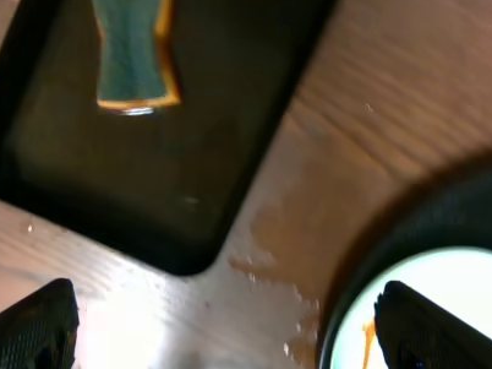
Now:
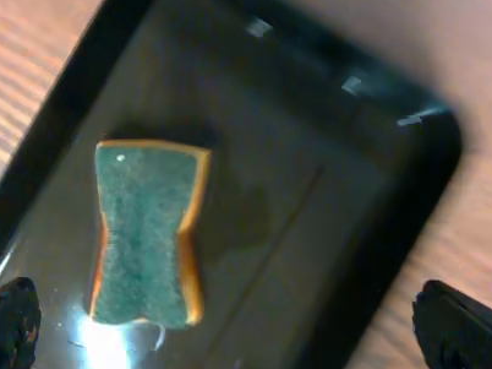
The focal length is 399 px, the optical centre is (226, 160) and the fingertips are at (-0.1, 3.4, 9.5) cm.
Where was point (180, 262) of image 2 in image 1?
[158, 55]
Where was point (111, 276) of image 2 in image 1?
[110, 65]
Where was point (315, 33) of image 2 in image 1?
out of view
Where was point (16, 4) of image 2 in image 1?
out of view
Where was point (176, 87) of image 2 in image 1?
out of view
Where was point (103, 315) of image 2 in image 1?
[107, 96]
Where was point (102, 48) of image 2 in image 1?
out of view
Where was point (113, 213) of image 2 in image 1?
[105, 20]
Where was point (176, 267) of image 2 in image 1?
[155, 57]
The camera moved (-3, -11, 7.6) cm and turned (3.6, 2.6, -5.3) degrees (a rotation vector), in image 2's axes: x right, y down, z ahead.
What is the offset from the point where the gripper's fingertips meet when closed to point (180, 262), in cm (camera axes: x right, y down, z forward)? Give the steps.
Match in image 1: (158, 55)
Lens distortion: small
With the camera's turn undone = (158, 55) rotated by (-3.6, -2.6, 5.3) degrees = (149, 74)
Parallax in y = 74 - 262 = -188 px
Pixels from centre = 74 - 160 = -86 px
Depth = (focal length * move down - pixels from centre * move ahead) / parallax = (399 * (-11) - (-86) * 7.6) / (-188) = (-4389 - (-653.6)) / (-188) = -3735.4 / (-188) = 19.9 cm
Right of the camera = (x - centre x) * depth / focal length = (180 - 226) * 19.9 / 399 = -2.3 cm
Down from the camera = (y - centre y) * depth / focal length = (262 - 160) * 19.9 / 399 = 5.1 cm
Offset = (right, down, depth) - fingertips = (-2.3, 5.1, 19.9) - (-0.1, 3.4, 9.5) = (-2.2, 1.7, 10.4) cm
Would closing now pinch that exact spot? no
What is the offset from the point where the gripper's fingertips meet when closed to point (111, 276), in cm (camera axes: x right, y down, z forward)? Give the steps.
Match in image 1: (110, 65)
Lens distortion: small
With the camera's turn undone = (110, 65) rotated by (-3.6, -2.6, 5.3) degrees = (100, 79)
Parallax in y = 79 - 276 = -197 px
Pixels from centre = 79 - 160 = -81 px
Depth = (focal length * move down - pixels from centre * move ahead) / parallax = (399 * (-11) - (-81) * 7.6) / (-197) = (-4389 - (-615.6)) / (-197) = -3773.4 / (-197) = 19.2 cm
Right of the camera = (x - centre x) * depth / focal length = (111 - 226) * 19.2 / 399 = -5.5 cm
Down from the camera = (y - centre y) * depth / focal length = (276 - 160) * 19.2 / 399 = 5.6 cm
Offset = (right, down, depth) - fingertips = (-5.5, 5.6, 19.2) - (-0.1, 3.4, 9.5) = (-5.4, 2.2, 9.7) cm
Would closing now pinch that exact spot? no
